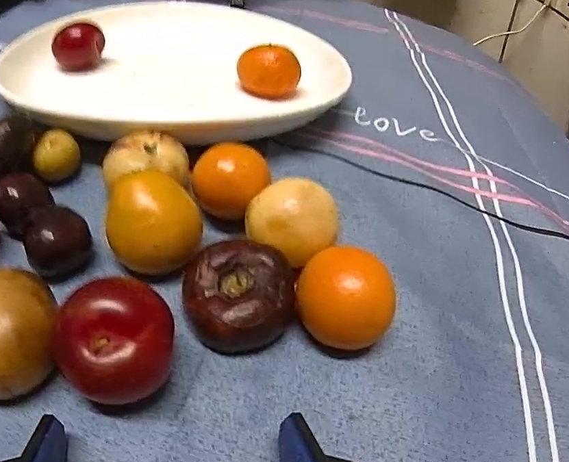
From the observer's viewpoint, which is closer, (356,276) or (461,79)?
(356,276)

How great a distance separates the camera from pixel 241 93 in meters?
0.290

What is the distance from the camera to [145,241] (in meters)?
0.147

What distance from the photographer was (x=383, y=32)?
507 mm

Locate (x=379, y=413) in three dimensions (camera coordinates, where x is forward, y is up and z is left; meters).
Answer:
(0.140, -0.063, -0.037)

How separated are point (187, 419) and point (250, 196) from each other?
9.5 cm

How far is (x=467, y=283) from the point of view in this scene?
20.3 cm

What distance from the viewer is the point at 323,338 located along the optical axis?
0.481 ft

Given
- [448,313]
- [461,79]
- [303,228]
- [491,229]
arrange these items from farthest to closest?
1. [461,79]
2. [491,229]
3. [448,313]
4. [303,228]

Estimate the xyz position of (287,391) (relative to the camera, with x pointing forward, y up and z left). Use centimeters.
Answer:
(13.8, -5.5, -0.2)

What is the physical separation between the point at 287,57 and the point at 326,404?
0.227m

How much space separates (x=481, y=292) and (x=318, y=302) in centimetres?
10.8

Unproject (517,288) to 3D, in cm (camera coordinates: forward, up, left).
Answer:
(21.1, -2.4, -13.4)

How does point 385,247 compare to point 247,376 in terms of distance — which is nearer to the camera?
point 247,376

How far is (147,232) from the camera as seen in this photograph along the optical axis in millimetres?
147

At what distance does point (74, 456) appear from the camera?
101 millimetres

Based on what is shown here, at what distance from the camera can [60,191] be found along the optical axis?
191 mm

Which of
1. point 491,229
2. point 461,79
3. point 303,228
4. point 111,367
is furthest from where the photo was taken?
point 461,79

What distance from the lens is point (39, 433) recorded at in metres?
0.084

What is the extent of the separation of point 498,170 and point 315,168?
15.6 centimetres

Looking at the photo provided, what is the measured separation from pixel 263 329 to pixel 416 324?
7.4 centimetres

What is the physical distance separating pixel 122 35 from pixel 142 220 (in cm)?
28.5

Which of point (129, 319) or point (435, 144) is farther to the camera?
point (435, 144)
